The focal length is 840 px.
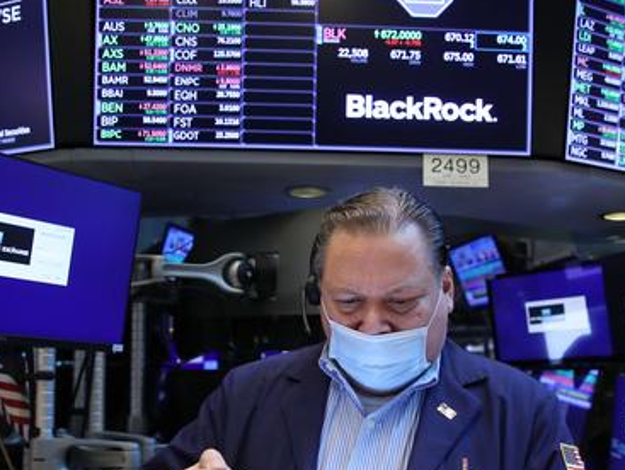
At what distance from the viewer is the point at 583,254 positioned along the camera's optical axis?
4.46 metres

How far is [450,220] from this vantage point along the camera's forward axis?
362cm

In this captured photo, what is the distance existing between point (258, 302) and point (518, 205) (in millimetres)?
1115

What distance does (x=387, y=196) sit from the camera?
4.97 ft

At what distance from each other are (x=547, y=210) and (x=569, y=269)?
0.30 metres

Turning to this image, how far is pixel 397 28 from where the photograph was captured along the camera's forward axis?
2797 mm

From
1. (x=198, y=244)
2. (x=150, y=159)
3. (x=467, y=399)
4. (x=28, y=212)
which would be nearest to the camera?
(x=467, y=399)

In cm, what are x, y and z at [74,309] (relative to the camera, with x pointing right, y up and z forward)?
(-57, -18, 200)

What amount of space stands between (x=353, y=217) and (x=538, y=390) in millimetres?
444

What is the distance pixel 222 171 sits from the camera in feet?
9.29

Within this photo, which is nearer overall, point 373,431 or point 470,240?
point 373,431

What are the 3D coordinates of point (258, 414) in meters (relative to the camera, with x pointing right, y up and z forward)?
(-0.10, -0.32, 1.49)

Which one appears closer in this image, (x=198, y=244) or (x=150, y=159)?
(x=150, y=159)

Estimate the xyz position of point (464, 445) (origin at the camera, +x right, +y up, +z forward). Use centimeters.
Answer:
(25, -35, 138)

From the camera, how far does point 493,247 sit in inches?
157

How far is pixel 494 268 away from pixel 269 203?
1.35 meters

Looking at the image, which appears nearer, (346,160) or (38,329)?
(38,329)

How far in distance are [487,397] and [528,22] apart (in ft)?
5.87

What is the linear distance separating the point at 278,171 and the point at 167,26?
0.59 meters

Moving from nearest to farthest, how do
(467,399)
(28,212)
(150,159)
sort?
1. (467,399)
2. (28,212)
3. (150,159)

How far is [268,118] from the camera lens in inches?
109

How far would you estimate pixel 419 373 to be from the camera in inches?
57.5

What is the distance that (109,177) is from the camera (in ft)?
9.49
